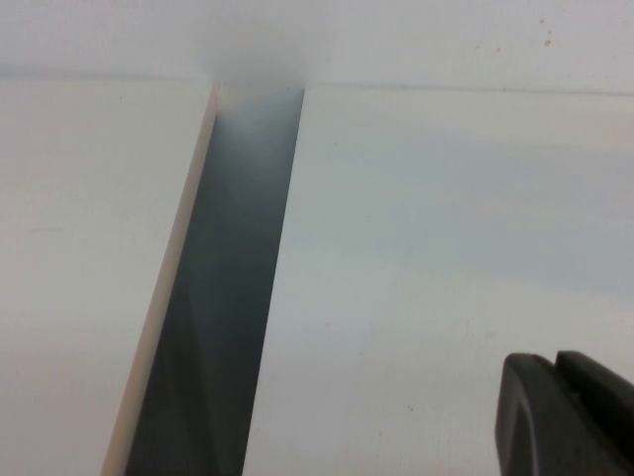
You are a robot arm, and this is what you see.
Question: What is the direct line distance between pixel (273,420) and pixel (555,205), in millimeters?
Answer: roughly 286 mm

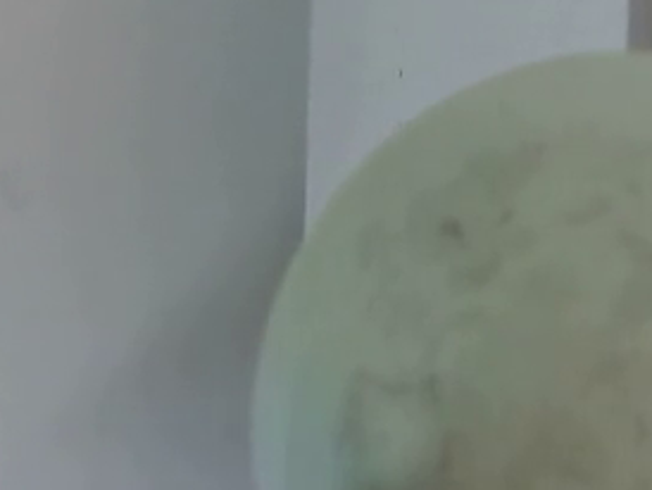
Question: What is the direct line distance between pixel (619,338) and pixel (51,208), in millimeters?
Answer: roughly 1019 mm

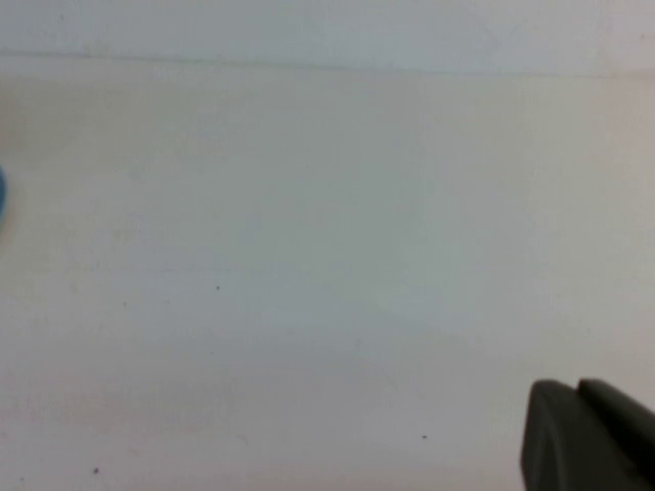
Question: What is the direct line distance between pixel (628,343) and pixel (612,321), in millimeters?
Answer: roughly 15 mm

